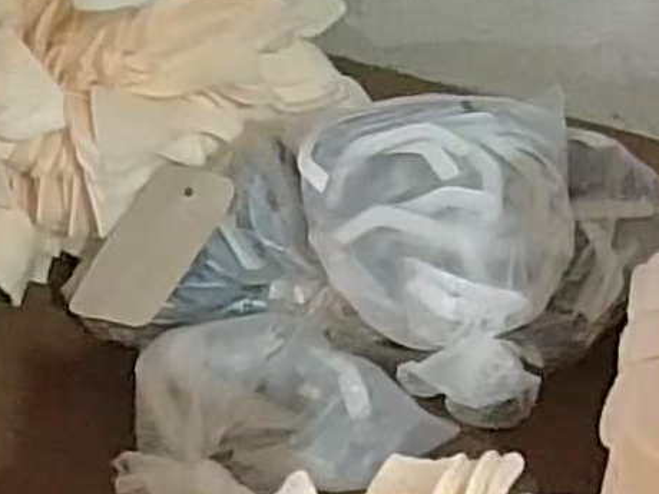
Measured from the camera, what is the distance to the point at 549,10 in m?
0.642

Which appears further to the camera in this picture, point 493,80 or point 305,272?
point 493,80

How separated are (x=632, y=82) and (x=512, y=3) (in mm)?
95

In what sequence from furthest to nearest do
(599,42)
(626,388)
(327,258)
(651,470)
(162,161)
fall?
(599,42) > (162,161) > (327,258) > (626,388) > (651,470)

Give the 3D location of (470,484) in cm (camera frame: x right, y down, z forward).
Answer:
(3.0, 5.1, 21.7)

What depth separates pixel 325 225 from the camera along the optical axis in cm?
51.5

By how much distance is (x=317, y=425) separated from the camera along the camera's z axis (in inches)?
18.47

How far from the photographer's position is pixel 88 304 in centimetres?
49.9

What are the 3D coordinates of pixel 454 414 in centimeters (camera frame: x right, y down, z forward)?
(6.2, 8.2, 49.3)

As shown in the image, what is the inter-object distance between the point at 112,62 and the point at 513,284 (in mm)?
241

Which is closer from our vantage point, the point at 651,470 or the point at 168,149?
the point at 651,470

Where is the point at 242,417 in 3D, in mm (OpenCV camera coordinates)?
(-40, 79, 464)

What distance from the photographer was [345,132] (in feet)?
1.734

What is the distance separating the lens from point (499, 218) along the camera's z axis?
49.1 cm

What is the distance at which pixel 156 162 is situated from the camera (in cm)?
55.2

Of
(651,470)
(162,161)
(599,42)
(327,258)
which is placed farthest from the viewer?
(599,42)

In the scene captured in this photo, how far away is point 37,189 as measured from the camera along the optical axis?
1.700 feet

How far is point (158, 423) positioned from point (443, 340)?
0.453 ft

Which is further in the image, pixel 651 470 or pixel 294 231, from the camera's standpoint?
pixel 294 231

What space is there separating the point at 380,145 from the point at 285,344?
0.381ft

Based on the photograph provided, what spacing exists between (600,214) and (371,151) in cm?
13.0

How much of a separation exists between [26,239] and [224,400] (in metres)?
0.147

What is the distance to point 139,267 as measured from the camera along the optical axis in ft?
1.686
